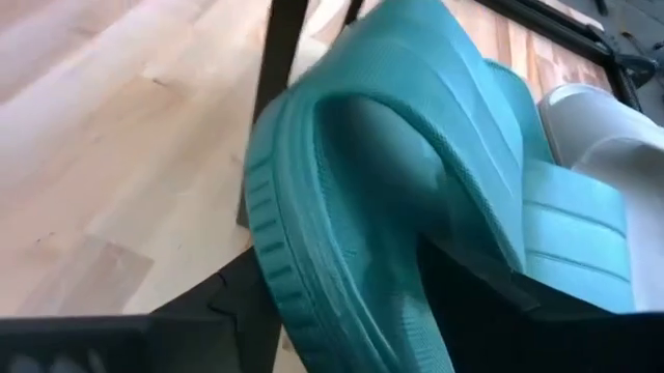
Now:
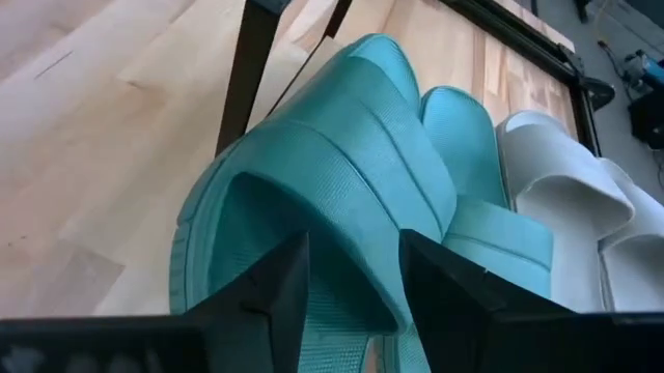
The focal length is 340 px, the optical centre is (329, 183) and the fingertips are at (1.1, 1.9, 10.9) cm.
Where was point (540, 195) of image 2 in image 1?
[596, 166]
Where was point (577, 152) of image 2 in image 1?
[632, 115]
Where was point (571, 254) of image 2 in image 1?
[639, 225]
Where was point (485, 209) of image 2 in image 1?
[547, 172]
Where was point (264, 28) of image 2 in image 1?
out of view
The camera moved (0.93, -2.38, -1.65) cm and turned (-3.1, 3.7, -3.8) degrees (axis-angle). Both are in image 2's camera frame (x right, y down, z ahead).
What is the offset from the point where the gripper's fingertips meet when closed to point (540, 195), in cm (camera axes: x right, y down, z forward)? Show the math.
In image 1: (596, 166)
Lens distortion: small
Corrected for the turn = (596, 166) rotated by (3.1, -3.7, 3.8) degrees = (564, 165)
Parallax in y = 165 − 195 = -30 px
Pixels from centre = 165 − 183 = -18 px
Depth = (focal length × move down − pixels from centre × move ahead) ÷ parallax = (340 × (-2.38) − (-18) × (-1.65)) ÷ (-30) = (-809.2 − 29.7) ÷ (-30) = -838.9 ÷ (-30) = 28.0 cm
Right of the camera ≈ 17.6 cm
Down from the camera ≈ 1.0 cm
Offset = (right, down, depth) − fingertips = (17.6, 1.0, 28.0) − (1.1, 1.9, 10.9) = (16.5, -0.9, 17.1) cm
Would closing now pinch that exact spot? no
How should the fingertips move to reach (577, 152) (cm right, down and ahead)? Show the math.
In image 1: (632, 115)
Lens distortion: small
Corrected for the turn = (632, 115) rotated by (3.1, -3.7, 3.8) degrees = (602, 119)
Parallax in y = 119 − 152 = -33 px
Pixels from centre = 119 − 183 = -64 px
Depth = (focal length × move down − pixels from centre × move ahead) ÷ parallax = (340 × (-2.38) − (-64) × (-1.65)) ÷ (-33) = (-809.2 − 105.6) ÷ (-33) = -914.8 ÷ (-33) = 27.7 cm
Right of the camera ≈ 20.5 cm
Down from the camera ≈ -2.6 cm
Offset = (right, down, depth) − fingertips = (20.5, -2.6, 27.7) − (1.1, 1.9, 10.9) = (19.4, -4.5, 16.8) cm
Would closing now pinch that exact spot? no
